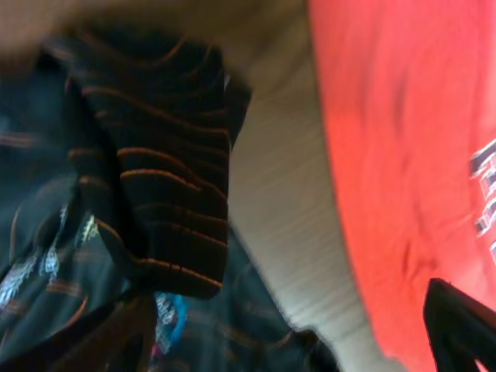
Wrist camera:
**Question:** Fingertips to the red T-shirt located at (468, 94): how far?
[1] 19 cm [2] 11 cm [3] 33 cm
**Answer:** 1

